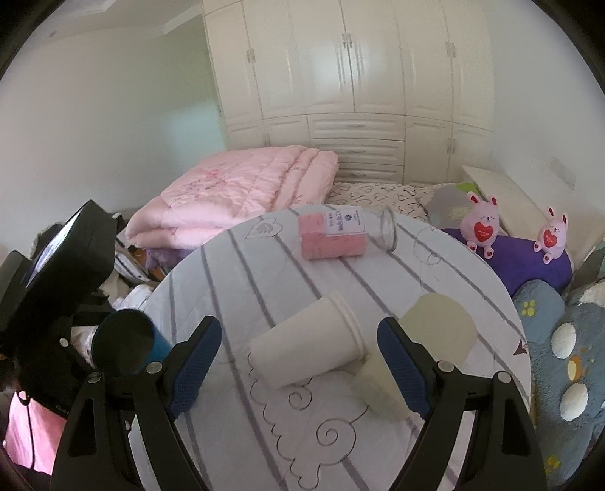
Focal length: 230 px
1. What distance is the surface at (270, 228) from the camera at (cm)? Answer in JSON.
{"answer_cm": 42}
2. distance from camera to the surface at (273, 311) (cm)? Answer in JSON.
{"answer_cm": 28}
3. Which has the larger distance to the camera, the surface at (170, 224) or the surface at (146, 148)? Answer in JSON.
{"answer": "surface at (146, 148)"}
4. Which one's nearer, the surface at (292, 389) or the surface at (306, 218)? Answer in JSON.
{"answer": "surface at (292, 389)"}
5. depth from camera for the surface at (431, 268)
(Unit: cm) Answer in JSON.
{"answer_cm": 29}
